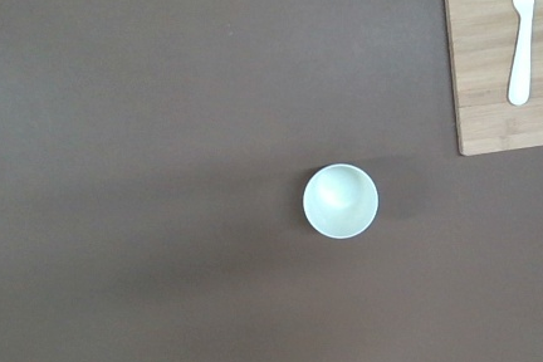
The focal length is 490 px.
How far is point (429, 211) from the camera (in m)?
0.580
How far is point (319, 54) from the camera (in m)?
0.543
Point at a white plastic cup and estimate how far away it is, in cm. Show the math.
Pixel: (340, 197)
Edges: (303, 201), (377, 201)
Size in pixels = 377 - 303 = 74 px
Actual size: about 7.9 cm
Depth = focal length * actual size / size in pixels = 490 * 7.9 / 74 = 52.3 cm
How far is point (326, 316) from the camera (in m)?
0.606
